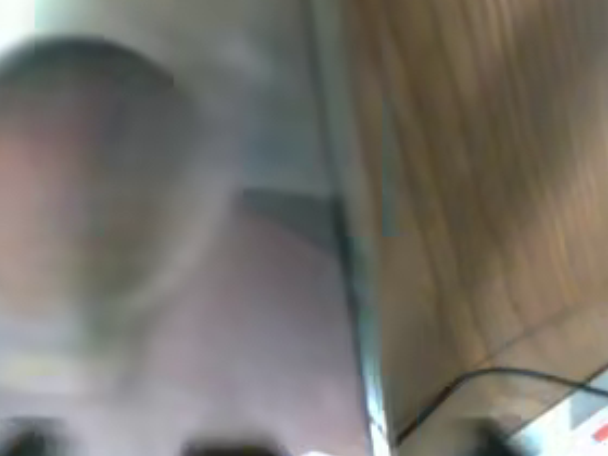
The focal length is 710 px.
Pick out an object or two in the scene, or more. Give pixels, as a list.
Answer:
- phone (92, 146)

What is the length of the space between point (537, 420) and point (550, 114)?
1.025 ft

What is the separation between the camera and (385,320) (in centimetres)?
38.2

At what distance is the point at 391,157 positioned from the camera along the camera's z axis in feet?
0.99

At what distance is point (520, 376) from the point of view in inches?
19.68

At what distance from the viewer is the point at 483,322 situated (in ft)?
1.41

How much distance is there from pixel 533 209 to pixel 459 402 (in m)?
0.17

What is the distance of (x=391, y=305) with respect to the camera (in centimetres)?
37.5

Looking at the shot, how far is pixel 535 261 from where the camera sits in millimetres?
408

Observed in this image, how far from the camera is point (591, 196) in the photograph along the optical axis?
1.281ft

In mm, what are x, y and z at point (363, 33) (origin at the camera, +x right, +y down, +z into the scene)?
(21, -70, 255)

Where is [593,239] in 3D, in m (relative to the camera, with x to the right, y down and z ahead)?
(0.167, 0.007, 0.423)

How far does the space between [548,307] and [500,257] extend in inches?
3.29

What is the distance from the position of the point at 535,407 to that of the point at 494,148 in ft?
0.95

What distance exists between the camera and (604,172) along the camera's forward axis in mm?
381
